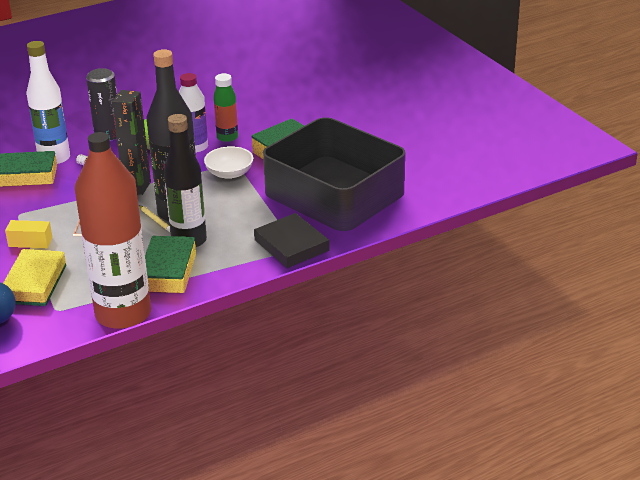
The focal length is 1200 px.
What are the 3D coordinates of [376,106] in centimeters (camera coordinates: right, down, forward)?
(11.3, -26.7, 240.6)

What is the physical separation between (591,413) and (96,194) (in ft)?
4.325

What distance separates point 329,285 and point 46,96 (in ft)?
3.332

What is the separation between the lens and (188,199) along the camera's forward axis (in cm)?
195.7

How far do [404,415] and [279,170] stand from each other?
2.439 ft

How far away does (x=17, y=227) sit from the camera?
79.26 inches

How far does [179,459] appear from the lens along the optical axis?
2.480m

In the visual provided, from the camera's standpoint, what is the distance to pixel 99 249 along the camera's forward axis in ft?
5.766

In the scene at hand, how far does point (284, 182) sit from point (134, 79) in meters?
0.594

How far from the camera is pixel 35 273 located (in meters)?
1.913

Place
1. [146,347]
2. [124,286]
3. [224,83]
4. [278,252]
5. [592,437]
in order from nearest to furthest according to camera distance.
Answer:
1. [124,286]
2. [278,252]
3. [224,83]
4. [592,437]
5. [146,347]

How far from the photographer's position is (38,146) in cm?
223.1

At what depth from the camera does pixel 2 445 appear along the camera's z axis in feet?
8.279

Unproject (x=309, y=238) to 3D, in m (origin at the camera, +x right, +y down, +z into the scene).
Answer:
(-0.017, -0.002, 1.988)

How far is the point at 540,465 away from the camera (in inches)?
96.35

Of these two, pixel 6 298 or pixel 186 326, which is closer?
pixel 6 298

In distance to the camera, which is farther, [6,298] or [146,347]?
[146,347]
